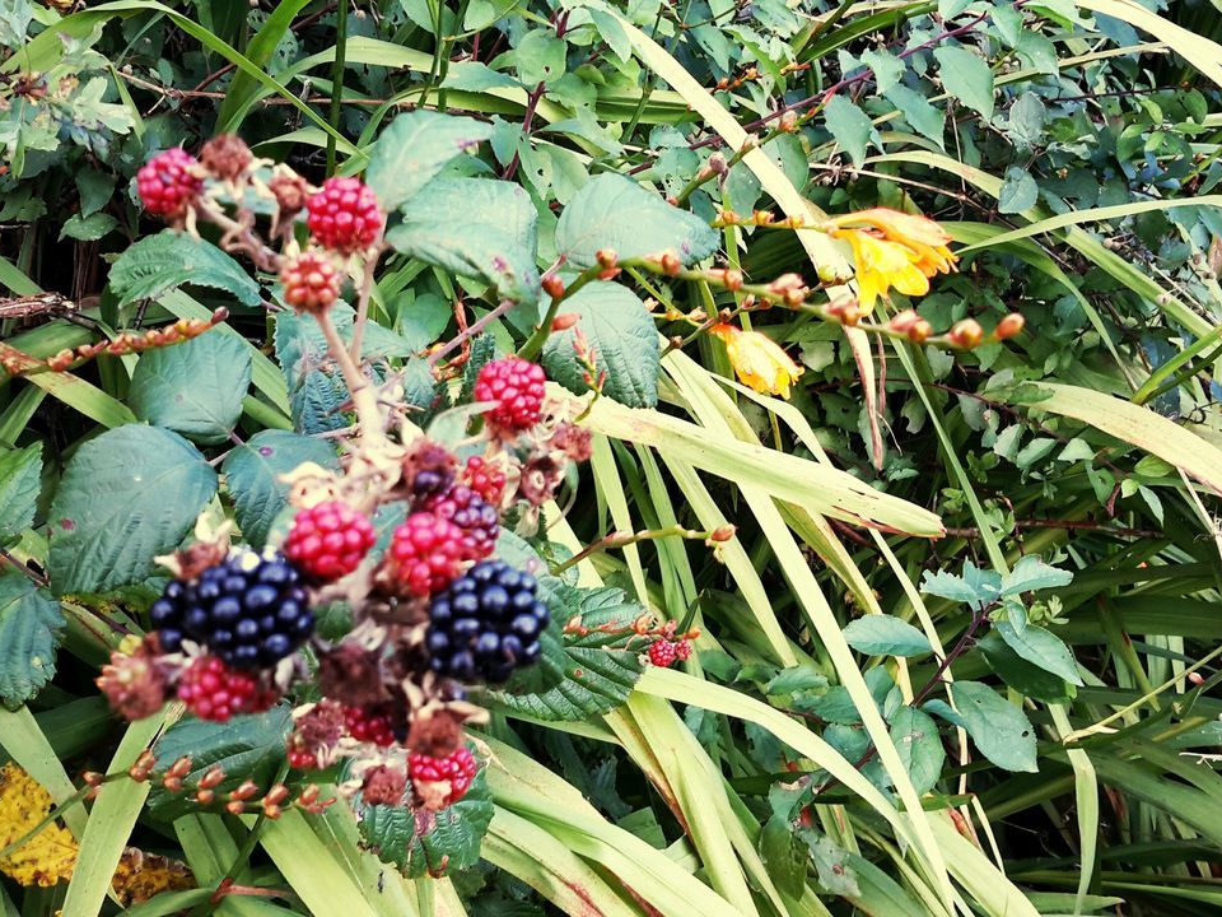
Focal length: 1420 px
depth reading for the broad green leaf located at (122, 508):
25.3 cm
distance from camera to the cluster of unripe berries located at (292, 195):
20.2 cm
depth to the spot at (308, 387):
28.6 cm
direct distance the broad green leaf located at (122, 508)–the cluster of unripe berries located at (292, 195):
8.3 cm
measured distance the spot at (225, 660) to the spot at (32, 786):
19.6 cm
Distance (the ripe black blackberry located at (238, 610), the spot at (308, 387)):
12.0 cm
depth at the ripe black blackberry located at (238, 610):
17.3 cm
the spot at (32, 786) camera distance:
33.5 cm
